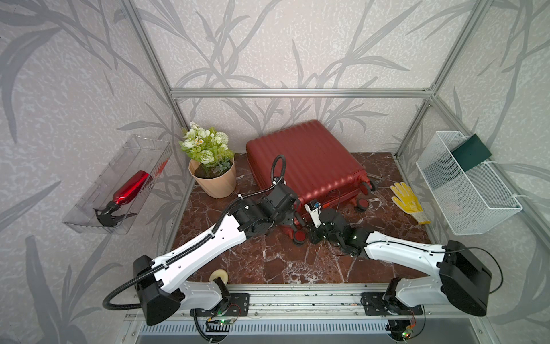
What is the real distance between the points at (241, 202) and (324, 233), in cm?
33.0
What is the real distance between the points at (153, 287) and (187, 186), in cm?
83.8
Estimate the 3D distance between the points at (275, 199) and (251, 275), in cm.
45.5
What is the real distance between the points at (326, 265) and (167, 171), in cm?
82.4
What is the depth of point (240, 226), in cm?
46.2
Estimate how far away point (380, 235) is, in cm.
57.7
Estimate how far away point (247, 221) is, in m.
0.47
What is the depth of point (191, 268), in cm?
42.3
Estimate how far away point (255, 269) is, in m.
0.83
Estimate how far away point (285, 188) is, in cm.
53.1
